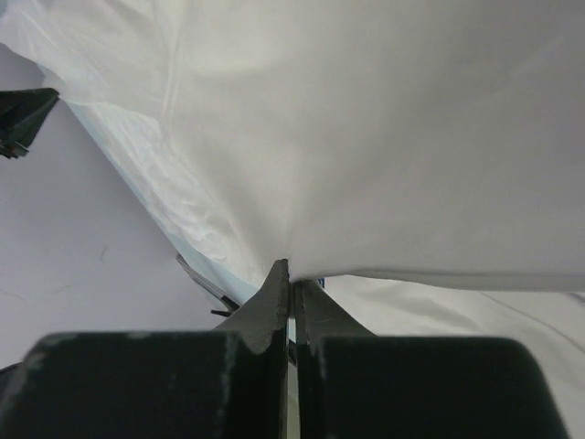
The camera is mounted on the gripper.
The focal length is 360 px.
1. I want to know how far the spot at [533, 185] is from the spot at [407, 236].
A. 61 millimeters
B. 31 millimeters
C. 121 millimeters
A
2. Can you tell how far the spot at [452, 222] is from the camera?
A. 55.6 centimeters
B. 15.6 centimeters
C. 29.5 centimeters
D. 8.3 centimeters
B
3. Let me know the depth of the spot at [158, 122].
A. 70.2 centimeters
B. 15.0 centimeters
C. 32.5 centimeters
C
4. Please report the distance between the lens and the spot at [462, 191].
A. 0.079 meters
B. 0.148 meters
B
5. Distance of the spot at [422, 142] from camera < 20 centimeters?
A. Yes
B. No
A
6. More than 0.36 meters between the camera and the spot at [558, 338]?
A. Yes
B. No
B
